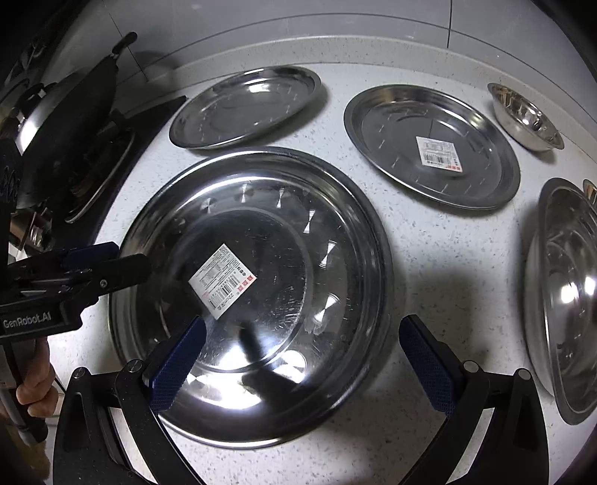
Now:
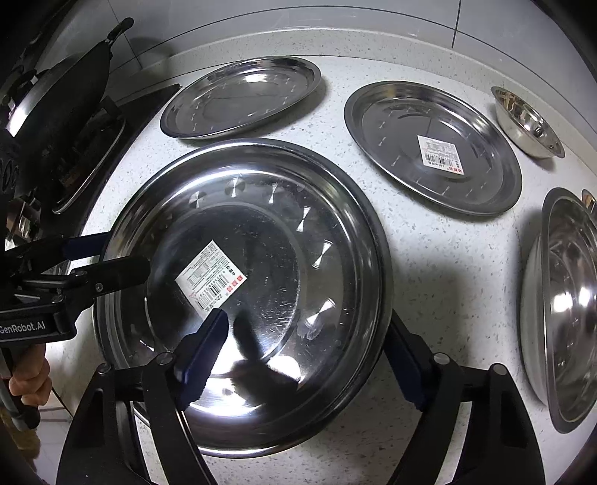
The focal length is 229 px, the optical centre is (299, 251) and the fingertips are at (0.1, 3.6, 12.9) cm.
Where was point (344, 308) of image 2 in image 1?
[348, 304]
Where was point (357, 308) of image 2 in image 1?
[360, 303]
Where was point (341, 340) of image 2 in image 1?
[346, 335]
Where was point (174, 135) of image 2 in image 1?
[183, 145]
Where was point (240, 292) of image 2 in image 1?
[251, 291]
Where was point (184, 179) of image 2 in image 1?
[195, 187]
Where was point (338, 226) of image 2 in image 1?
[342, 227]
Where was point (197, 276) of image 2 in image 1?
[209, 277]
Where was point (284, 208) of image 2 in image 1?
[291, 212]
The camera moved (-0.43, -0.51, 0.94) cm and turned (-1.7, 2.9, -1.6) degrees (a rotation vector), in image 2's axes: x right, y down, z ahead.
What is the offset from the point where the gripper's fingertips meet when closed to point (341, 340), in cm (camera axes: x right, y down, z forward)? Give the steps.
Same point in image 1: (346, 335)
Lens distortion: too large to triangulate
Depth by eye ≈ 11.0 cm
Right of the camera ≈ 2.2 cm
Down from the camera ≈ 4.6 cm
Offset = (right, down, depth) − fingertips = (2.2, 4.6, 11.0) − (0.1, 3.6, 12.9) = (2.1, 1.0, -1.9) cm
Between the fingers? maybe
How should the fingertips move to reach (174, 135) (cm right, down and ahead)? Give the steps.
Same point in image 1: (183, 145)
Lens distortion: too large to triangulate
Depth by eye ≈ 19.3 cm
Right of the camera ≈ -13.3 cm
Down from the camera ≈ -12.3 cm
Offset = (right, down, depth) − fingertips = (-13.3, -12.3, 19.3) − (0.1, 3.6, 12.9) = (-13.4, -15.9, 6.4) cm
Between the fingers? no
